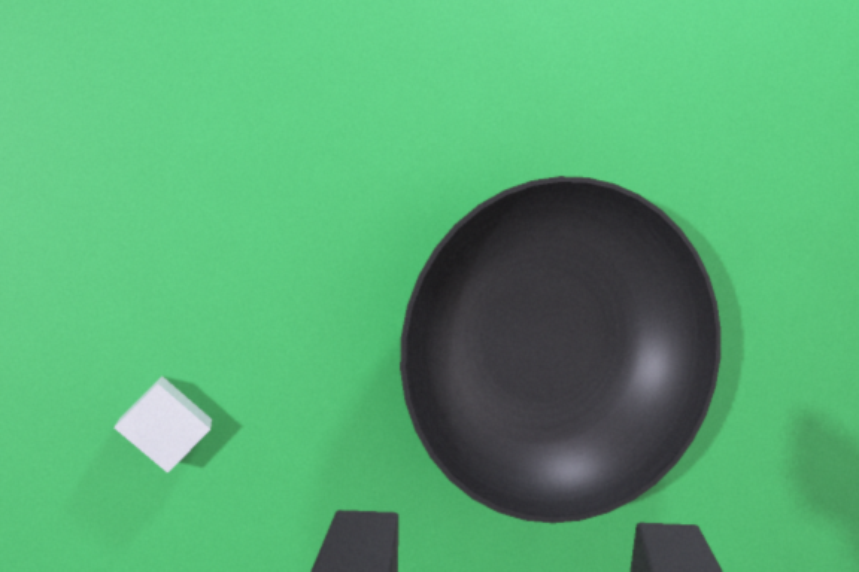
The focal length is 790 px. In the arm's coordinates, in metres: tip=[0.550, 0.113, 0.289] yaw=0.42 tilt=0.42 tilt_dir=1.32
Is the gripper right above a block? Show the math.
Block: at (164, 425)
Where the gripper would land: (321, 319)
Offset right in the image ~ -0.073 m
Offset up in the image ~ -0.049 m
Image right, in the arm's axes = (cos(yaw), sin(yaw)) = (cos(0.42), sin(0.42)) = (0.913, 0.408)
Image up, in the arm's axes = (-sin(yaw), cos(yaw)) = (-0.408, 0.913)
Move = offset right * image right + offset up * image up = -0.073 * (0.913, 0.408) + (-0.049) * (-0.408, 0.913) = (-0.047, -0.075) m
Target = tip + move = (0.550, 0.113) + (-0.047, -0.075) = (0.503, 0.038) m
Length of the move = sqrt((-0.047)**2 + (-0.075)**2) = 0.089 m
Lined up (within 0.02 m)? 0.089 >= 0.02, so no
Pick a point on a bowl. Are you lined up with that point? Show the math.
Bowl: at (559, 349)
Where the gripper would land: (321, 319)
Offset right in the image ~ 0.137 m
Offset up in the image ~ -0.015 m
Image right, in the arm's axes = (cos(yaw), sin(yaw)) = (cos(0.42), sin(0.42)) = (0.913, 0.408)
Image up, in the arm's axes = (-sin(yaw), cos(yaw)) = (-0.408, 0.913)
Move = offset right * image right + offset up * image up = 0.137 * (0.913, 0.408) + (-0.015) * (-0.408, 0.913) = (0.131, 0.042) m
Target = tip + move = (0.550, 0.113) + (0.131, 0.042) = (0.681, 0.155) m
Length of the move = sqrt(0.131**2 + 0.042**2) = 0.138 m
Lined up (within 0.02 m)? 0.138 >= 0.02, so no
